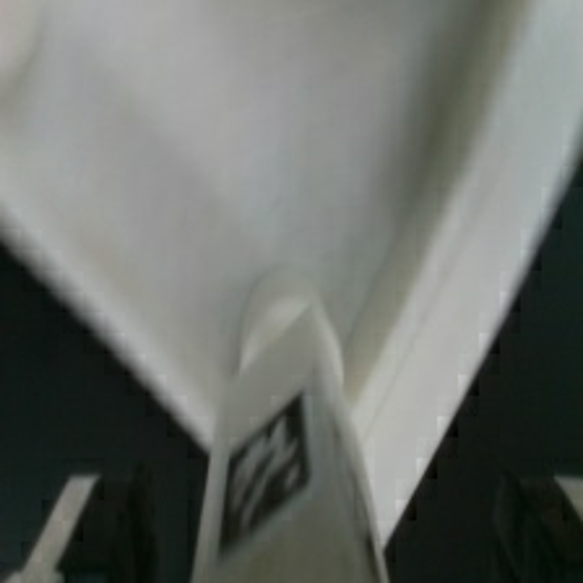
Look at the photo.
(1) Looking at this photo, what's the depth of point (178, 42)?
Solution: 136 mm.
(2) How far into the scene is point (407, 264), counting from the camera?
Solution: 137 mm.
(3) Estimate how far point (537, 337) lies from point (178, 42) in the physical scene.
Solution: 152 mm.
(4) Point (266, 365) is how far from the camera?
Solution: 109 mm.
